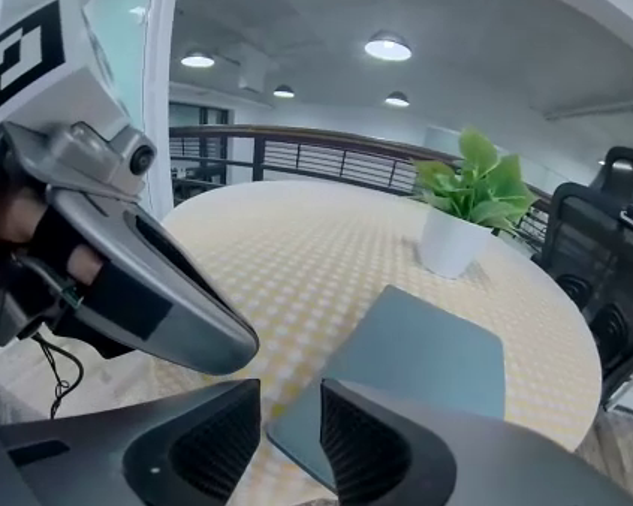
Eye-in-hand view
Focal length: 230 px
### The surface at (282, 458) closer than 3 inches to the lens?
no

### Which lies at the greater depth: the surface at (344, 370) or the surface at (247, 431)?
the surface at (344, 370)

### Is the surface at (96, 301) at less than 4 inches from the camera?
yes

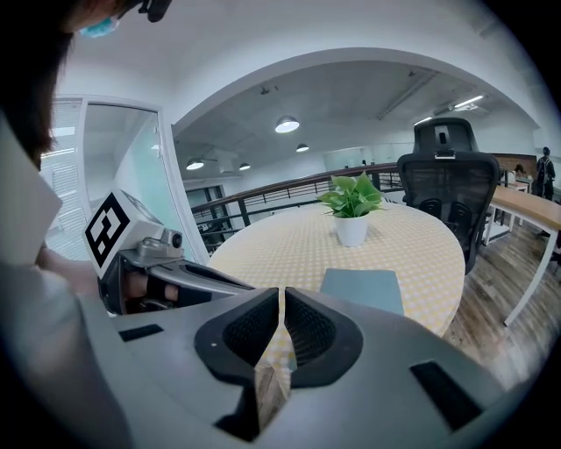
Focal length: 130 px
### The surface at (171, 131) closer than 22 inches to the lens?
no

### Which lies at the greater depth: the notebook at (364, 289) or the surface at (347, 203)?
the surface at (347, 203)

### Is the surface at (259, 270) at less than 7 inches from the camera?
no

